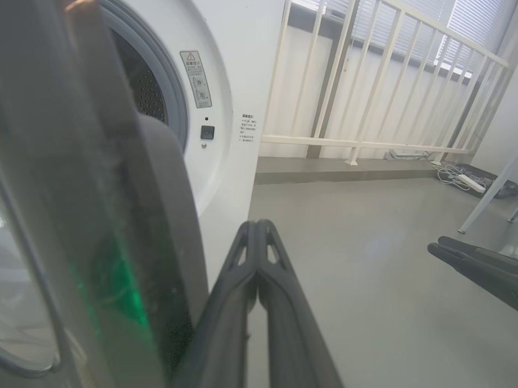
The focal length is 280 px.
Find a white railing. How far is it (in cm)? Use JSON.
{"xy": [417, 122], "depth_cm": 176.5}
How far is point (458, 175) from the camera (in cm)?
187.5
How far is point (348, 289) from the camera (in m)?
0.845
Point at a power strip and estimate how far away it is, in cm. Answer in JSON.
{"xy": [462, 178], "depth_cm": 183.3}
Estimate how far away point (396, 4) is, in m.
1.251
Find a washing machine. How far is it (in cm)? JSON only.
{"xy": [195, 30], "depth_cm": 38.0}
